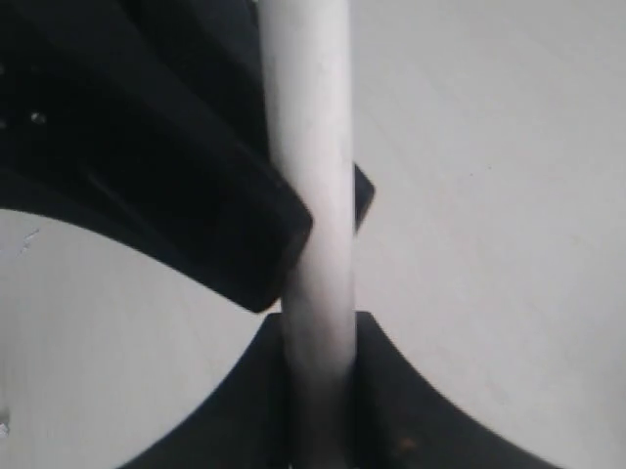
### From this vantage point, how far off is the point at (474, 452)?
6.3 cm, roughly.

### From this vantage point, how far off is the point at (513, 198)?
37.9 cm, roughly.

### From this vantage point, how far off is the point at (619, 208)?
36.1 cm, roughly.

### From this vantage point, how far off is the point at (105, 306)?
39.6 cm, roughly.

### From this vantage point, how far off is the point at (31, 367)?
38.0 cm, roughly.

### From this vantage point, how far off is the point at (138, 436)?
33.6 cm, roughly.

